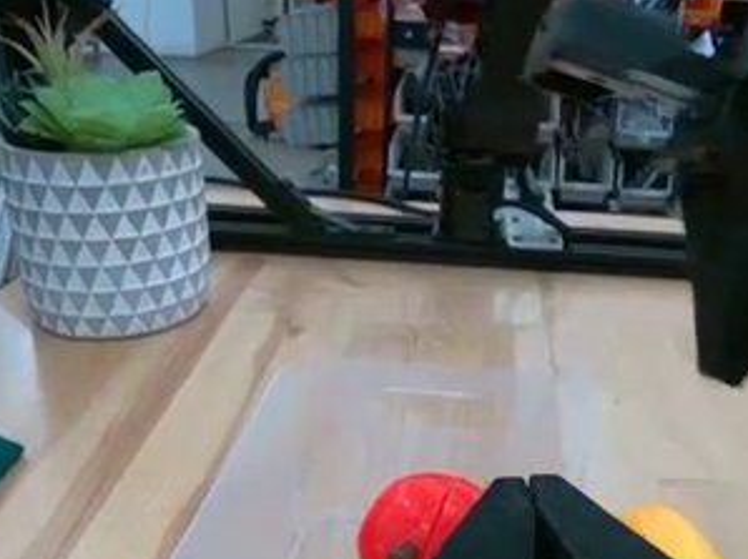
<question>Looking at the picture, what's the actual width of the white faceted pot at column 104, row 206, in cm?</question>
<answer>12.5 centimetres</answer>
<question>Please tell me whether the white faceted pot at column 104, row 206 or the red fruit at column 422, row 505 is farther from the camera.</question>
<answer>the white faceted pot</answer>
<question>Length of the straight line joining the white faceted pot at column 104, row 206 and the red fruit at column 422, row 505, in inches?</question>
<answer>12.7 inches</answer>
